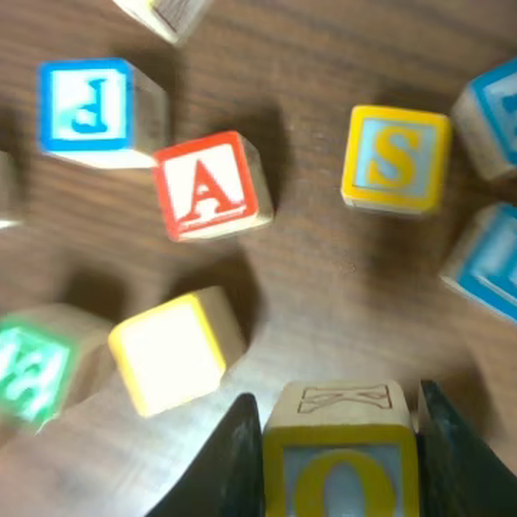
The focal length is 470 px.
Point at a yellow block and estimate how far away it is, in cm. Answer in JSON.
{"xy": [339, 422], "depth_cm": 7.9}
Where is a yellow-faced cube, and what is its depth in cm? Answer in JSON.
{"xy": [397, 152], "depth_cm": 14.7}
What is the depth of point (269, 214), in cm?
17.1
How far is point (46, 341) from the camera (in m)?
0.157
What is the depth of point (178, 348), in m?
0.153
